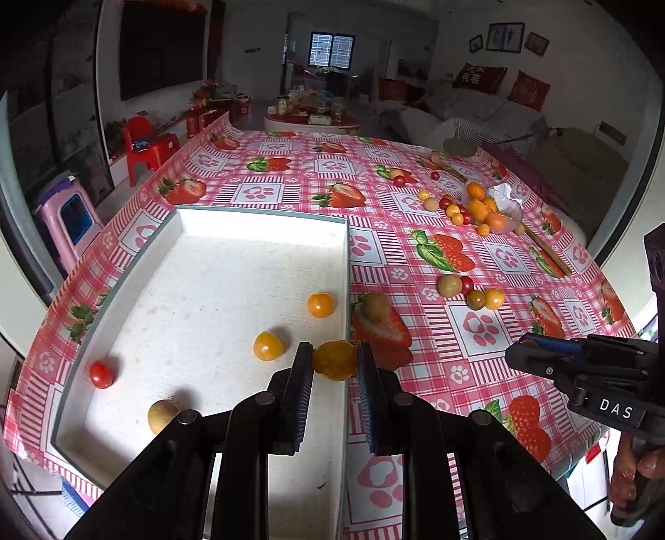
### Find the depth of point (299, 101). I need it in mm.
About 1600 mm from the camera.

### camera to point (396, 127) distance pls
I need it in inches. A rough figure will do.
94 in or so.

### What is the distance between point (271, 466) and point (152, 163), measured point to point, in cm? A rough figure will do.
I'd say 205 cm.

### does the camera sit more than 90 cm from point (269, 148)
No

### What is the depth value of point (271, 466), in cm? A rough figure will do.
Approximately 13 cm.

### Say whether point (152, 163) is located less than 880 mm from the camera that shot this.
No

